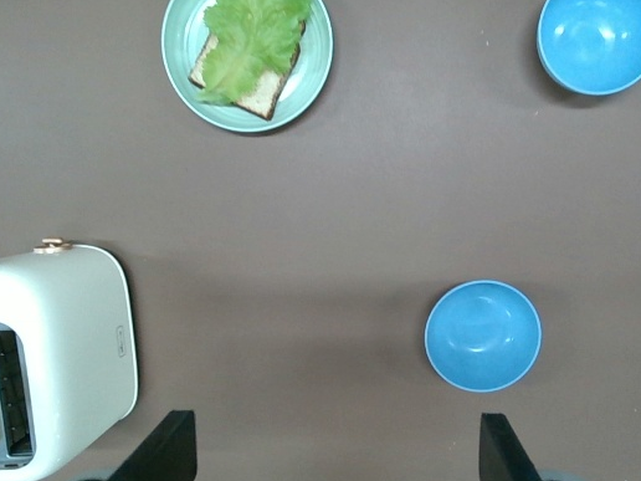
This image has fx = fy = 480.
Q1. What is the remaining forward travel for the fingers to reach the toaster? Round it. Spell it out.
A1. thirty centimetres

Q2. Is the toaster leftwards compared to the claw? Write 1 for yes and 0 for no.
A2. 1

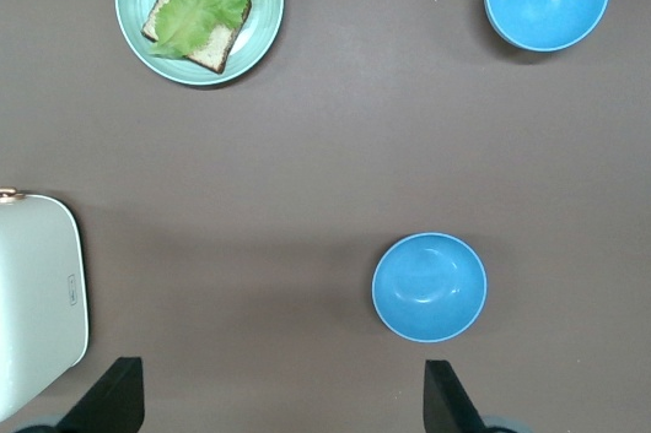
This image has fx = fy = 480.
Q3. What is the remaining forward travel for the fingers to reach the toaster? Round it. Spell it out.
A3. thirty centimetres

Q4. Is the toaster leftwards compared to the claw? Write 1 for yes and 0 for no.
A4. 1

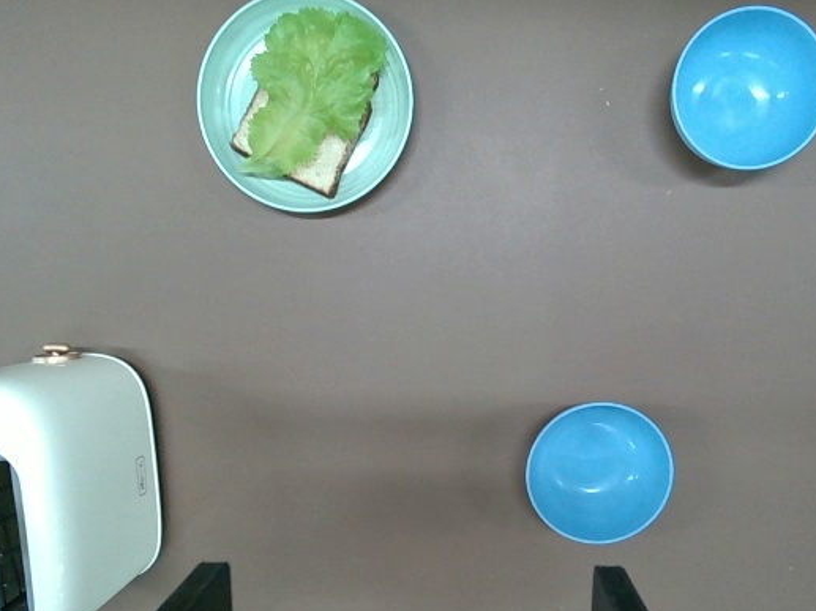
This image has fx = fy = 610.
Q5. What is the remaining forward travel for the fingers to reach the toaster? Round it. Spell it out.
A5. thirty centimetres

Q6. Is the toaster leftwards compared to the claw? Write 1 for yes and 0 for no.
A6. 1

